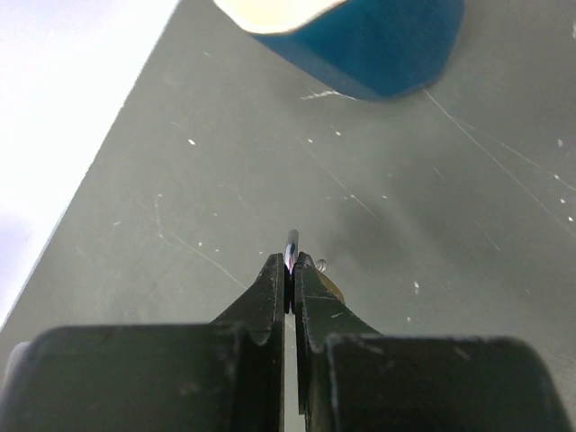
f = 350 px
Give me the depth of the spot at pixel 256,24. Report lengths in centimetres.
Approximately 12.0 cm.
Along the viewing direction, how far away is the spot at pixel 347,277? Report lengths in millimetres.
Approximately 219 mm.
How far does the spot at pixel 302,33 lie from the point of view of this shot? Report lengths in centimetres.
Approximately 11.5 cm.
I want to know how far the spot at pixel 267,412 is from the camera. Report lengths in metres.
Approximately 0.061 m.
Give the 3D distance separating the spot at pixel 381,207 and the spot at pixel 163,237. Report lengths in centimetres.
Approximately 20.9 cm.
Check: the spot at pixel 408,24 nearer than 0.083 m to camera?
No.
